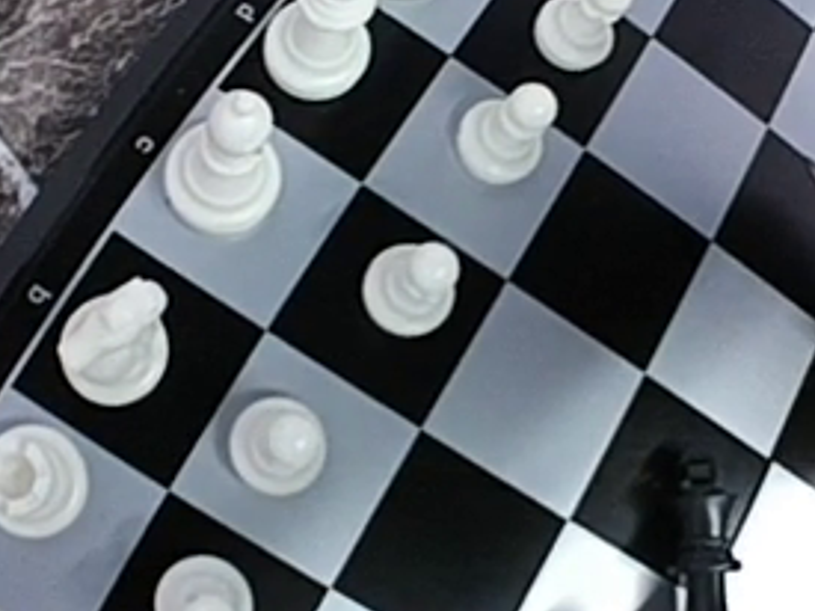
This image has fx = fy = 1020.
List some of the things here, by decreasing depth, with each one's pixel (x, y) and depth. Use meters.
- white chess piece: [502, 140]; 0.179 m
- white chess piece: [407, 292]; 0.170 m
- white chess piece: [277, 446]; 0.161 m
- white chess piece: [223, 176]; 0.154 m
- white chess piece: [114, 351]; 0.141 m

